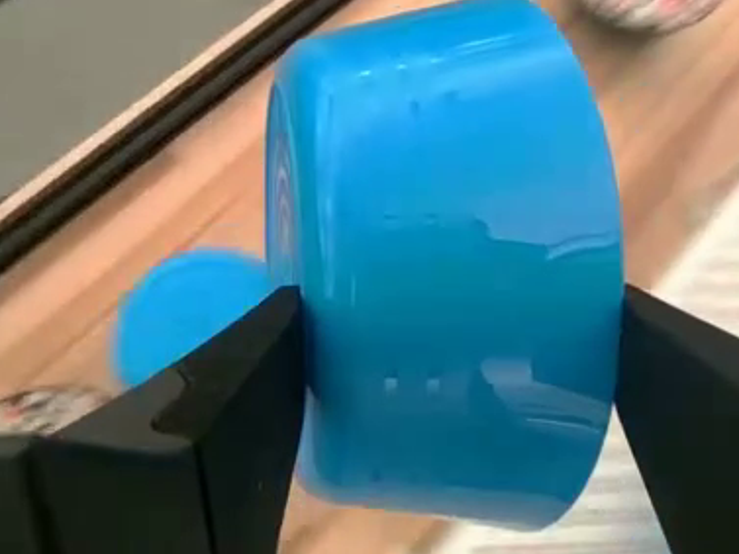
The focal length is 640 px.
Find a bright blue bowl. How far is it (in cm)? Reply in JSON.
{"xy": [449, 245], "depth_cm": 9.4}
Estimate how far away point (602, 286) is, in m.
0.10
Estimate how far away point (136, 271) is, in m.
0.40
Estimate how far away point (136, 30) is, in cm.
145.2
